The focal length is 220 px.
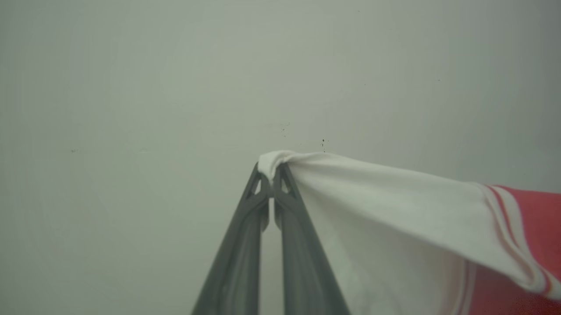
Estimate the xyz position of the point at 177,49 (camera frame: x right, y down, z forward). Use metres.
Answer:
(-0.204, -0.205, 0.422)

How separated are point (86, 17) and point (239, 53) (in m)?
0.297

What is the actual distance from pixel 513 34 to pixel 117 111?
0.970 m

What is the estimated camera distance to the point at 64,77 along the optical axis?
0.390 metres

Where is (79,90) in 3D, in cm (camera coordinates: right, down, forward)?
(-38.7, -11.8, 39.8)

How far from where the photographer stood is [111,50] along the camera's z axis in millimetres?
401

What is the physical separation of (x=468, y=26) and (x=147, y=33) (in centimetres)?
75.5

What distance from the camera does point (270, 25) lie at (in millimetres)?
453

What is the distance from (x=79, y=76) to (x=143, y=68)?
12.1cm

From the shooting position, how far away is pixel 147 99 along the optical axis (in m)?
0.419

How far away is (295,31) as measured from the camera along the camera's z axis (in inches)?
18.27

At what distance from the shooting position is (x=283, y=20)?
0.458 m

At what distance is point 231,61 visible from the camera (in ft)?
1.449

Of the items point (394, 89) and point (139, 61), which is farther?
point (394, 89)

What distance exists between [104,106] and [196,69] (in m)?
0.191

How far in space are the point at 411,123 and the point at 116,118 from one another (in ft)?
2.149

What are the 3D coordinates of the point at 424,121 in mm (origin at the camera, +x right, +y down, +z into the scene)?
(355, -73, 519)

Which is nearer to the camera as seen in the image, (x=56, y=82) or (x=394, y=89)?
(x=56, y=82)

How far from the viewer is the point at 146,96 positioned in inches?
16.46

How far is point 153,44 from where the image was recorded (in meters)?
0.413
